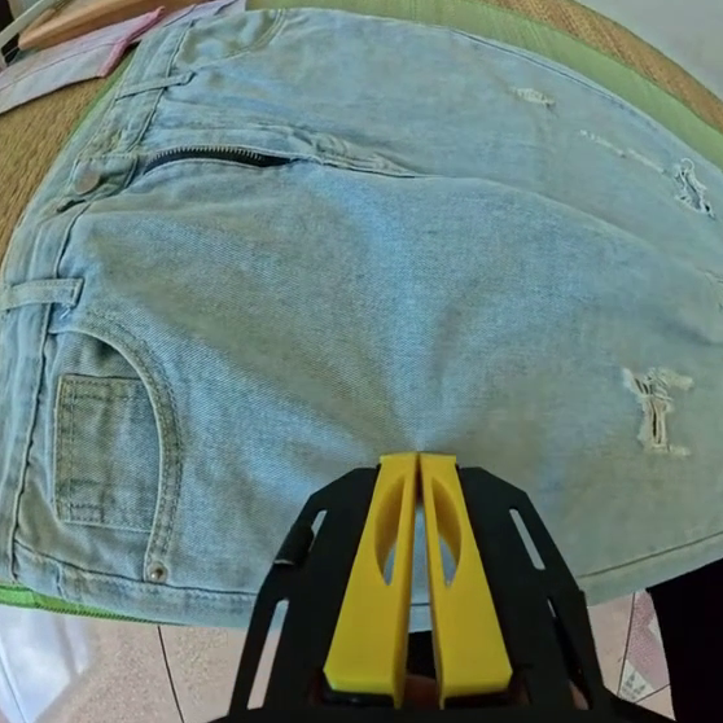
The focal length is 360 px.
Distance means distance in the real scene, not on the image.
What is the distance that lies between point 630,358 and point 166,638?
94.7cm

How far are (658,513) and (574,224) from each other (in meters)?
0.238

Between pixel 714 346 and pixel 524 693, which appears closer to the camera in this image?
pixel 524 693

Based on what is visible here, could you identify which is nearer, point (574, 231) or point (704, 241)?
point (574, 231)

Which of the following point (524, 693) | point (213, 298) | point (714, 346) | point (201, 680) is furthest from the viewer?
point (201, 680)

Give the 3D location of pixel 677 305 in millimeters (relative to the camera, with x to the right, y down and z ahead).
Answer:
(280, -75, 261)

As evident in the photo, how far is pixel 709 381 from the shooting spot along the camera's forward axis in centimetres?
25.5

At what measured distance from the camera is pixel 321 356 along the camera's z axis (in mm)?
210

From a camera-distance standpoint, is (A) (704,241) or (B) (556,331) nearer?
(B) (556,331)

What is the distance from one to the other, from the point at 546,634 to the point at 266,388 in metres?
0.175

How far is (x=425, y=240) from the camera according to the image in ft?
0.780

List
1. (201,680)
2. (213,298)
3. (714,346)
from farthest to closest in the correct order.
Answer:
1. (201,680)
2. (714,346)
3. (213,298)

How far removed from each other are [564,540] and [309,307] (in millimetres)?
218

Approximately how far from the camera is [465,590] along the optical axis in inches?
2.52

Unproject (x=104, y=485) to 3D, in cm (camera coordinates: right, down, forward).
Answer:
(-14.8, 5.7, 17.3)

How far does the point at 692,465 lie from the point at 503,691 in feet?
1.048

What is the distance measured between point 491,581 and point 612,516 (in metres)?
0.208

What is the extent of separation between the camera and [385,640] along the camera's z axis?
0.055m

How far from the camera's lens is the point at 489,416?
0.213 meters

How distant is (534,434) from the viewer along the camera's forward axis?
0.213 m

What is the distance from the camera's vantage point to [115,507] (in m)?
0.174

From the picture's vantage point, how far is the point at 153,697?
0.533 m

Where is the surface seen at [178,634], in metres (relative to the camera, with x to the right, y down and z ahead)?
(-0.433, 0.545, 0.594)
